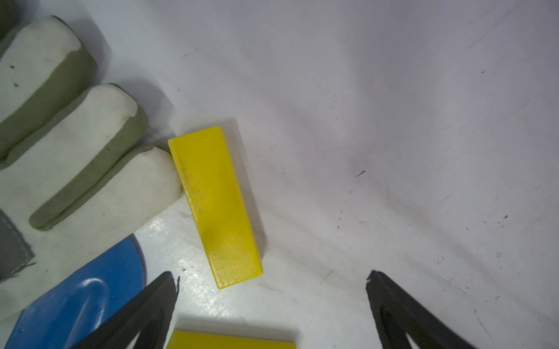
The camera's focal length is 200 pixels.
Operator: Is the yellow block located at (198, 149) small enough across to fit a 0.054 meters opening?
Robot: Yes
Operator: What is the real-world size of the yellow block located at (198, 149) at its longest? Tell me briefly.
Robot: 0.091 meters or so.
